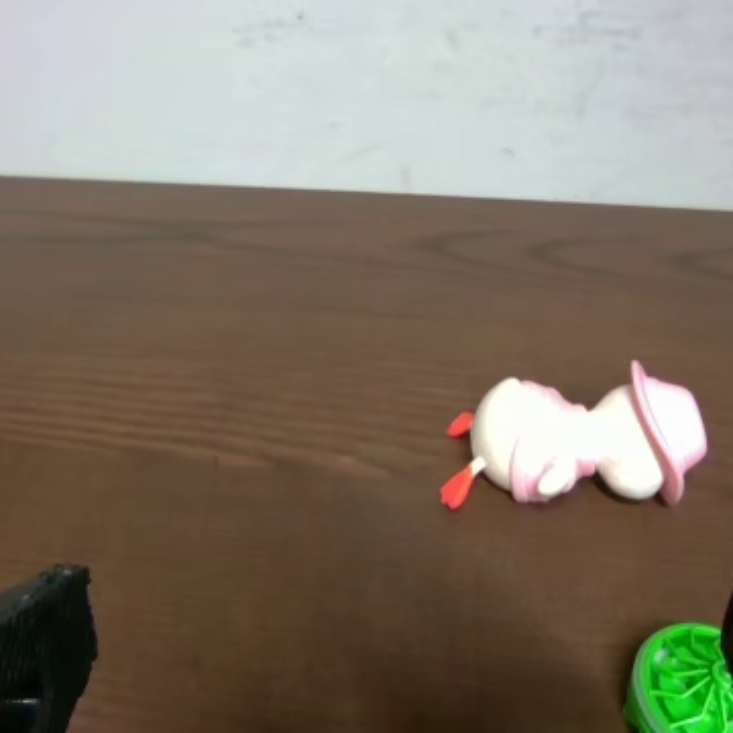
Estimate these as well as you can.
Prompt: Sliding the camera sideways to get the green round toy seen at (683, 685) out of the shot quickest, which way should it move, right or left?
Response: left

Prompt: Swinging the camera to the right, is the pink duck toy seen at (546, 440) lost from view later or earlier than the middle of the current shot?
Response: later

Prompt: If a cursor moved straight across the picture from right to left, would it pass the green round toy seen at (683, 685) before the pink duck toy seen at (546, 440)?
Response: yes

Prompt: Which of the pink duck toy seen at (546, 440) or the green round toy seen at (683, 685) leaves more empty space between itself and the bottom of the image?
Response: the pink duck toy

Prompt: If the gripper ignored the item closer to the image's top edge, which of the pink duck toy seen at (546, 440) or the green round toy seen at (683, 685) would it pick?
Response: the green round toy

